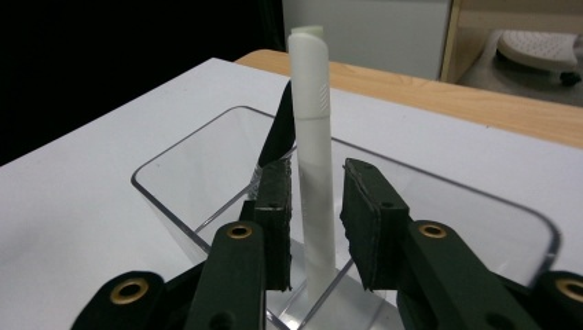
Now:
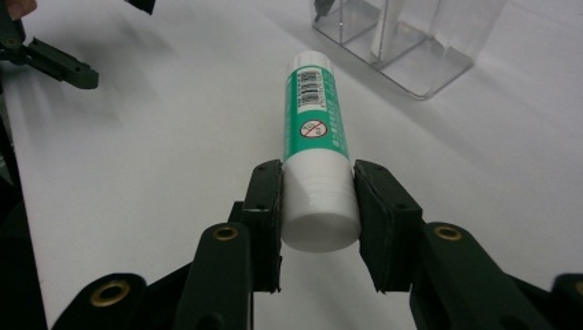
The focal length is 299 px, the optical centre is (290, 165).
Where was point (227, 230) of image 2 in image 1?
on the gripper
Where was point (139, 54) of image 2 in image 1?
out of view
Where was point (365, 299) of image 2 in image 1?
out of view
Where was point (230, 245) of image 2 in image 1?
on the gripper
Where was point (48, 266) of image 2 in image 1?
out of view
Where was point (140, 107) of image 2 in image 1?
out of view
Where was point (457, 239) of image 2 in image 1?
on the gripper
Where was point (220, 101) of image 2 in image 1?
out of view
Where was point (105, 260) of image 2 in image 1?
out of view
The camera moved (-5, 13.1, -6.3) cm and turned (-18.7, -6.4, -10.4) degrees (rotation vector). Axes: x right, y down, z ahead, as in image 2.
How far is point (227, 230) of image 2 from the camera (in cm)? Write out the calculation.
Match in image 1: it moves with the camera, so can't triangulate
Depth by eye ≈ 6.9 cm
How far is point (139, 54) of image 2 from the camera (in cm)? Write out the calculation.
Match in image 1: out of view, so can't triangulate
Depth by eye ≈ 28.0 cm
